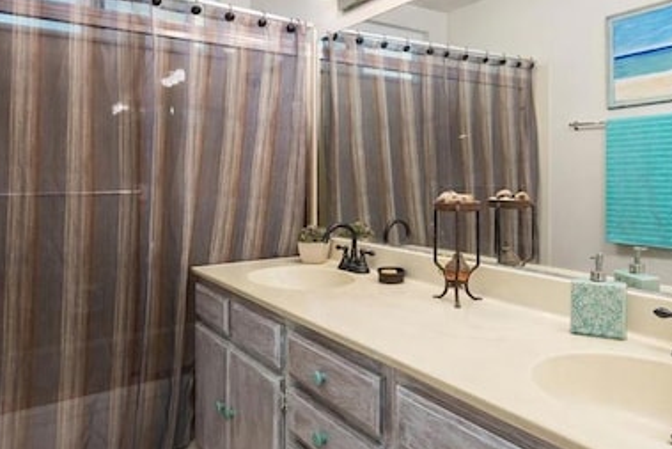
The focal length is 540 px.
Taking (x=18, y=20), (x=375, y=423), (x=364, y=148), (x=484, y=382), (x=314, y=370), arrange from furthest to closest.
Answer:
(x=364, y=148)
(x=18, y=20)
(x=314, y=370)
(x=375, y=423)
(x=484, y=382)

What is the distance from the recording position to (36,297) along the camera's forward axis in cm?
198

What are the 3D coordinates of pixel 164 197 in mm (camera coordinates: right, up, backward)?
(-666, 102, -2150)

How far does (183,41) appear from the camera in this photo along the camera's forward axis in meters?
2.17

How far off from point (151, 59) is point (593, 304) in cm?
177

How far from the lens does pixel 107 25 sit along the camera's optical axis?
6.67 feet

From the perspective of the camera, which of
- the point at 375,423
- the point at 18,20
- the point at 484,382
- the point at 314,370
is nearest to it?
the point at 484,382

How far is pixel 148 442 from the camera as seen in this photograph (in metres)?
2.17

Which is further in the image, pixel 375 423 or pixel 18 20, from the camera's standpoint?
pixel 18 20

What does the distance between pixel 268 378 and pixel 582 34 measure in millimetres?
1294

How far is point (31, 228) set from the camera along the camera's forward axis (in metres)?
1.96

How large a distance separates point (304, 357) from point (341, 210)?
1054mm

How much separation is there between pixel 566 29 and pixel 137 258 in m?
1.68

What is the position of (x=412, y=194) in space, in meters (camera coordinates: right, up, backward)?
(0.30, 0.11, -2.04)

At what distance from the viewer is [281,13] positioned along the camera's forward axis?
284 centimetres

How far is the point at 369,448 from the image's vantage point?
3.82 ft

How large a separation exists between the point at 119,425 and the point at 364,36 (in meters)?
1.83

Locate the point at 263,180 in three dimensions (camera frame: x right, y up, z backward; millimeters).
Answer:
(-308, 190, -2350)

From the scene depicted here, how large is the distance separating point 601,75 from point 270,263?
1.44 meters

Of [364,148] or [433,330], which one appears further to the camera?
[364,148]

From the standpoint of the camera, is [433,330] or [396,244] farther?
[396,244]

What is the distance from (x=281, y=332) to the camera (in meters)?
1.54

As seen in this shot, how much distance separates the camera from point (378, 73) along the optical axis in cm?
222
